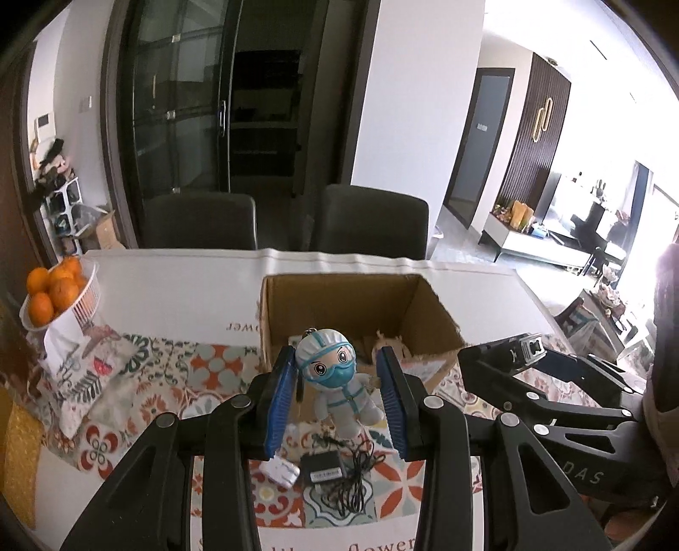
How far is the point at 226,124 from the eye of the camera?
3.769 ft

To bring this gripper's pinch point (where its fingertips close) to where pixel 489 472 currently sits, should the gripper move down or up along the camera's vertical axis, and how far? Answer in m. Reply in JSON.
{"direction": "down", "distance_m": 0.019}

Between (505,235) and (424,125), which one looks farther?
(505,235)

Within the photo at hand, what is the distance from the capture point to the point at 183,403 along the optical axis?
32.2cm

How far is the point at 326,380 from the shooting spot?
0.110 metres

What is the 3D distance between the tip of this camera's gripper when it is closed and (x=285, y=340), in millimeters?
312

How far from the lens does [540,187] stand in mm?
2140

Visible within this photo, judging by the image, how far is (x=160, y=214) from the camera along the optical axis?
2.033ft

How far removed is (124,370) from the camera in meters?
0.331

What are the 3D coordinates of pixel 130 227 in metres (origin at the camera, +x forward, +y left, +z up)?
(1.395, 1.474, 0.435)

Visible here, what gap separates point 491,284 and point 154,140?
186.4cm

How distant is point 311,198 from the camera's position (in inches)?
64.83

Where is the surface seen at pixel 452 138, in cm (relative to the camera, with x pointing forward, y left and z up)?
(121.0, -66.4, 85.7)

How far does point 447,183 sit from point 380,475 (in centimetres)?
156.1

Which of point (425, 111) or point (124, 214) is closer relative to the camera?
point (425, 111)

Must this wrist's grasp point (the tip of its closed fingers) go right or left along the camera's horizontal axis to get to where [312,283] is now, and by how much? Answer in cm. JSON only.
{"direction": "left", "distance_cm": 3.3}

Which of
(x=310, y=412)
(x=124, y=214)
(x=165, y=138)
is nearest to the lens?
(x=310, y=412)

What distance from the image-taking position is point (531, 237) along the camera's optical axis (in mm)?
2132

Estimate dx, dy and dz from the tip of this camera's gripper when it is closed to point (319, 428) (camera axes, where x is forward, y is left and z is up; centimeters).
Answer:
(20.4, 2.4, -16.6)

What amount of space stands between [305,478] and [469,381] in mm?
246

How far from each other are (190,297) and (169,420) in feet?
1.649

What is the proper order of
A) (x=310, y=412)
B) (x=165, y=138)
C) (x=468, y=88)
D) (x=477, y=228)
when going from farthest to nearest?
1. (x=477, y=228)
2. (x=165, y=138)
3. (x=468, y=88)
4. (x=310, y=412)

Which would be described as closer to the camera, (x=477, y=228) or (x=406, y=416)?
(x=406, y=416)

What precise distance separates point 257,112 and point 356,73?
2.181 metres

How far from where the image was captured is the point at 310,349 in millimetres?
114

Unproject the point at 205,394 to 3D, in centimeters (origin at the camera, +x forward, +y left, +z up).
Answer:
(34.3, 20.3, -16.5)

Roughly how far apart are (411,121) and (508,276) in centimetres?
96.3
